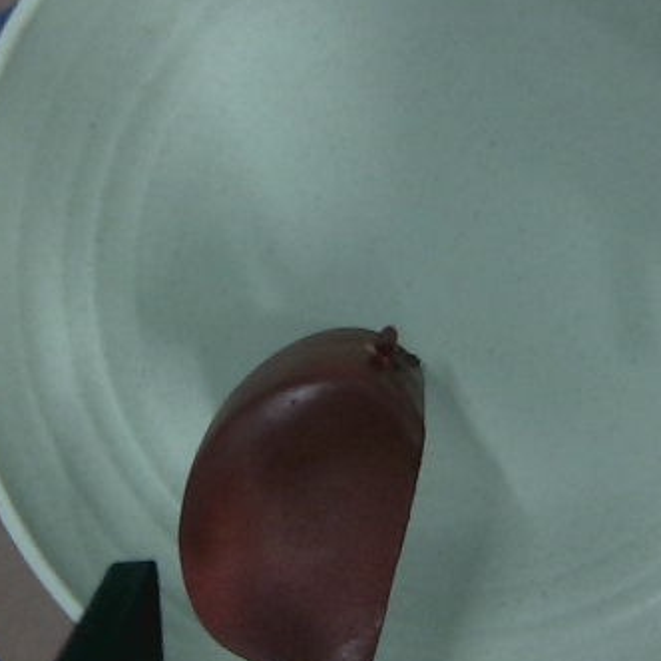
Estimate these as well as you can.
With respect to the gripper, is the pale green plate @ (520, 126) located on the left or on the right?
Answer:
right
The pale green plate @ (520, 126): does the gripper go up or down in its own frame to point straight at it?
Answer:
up
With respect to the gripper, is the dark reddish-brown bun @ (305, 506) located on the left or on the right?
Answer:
left
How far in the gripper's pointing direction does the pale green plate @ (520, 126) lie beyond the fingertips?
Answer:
0.04 meters
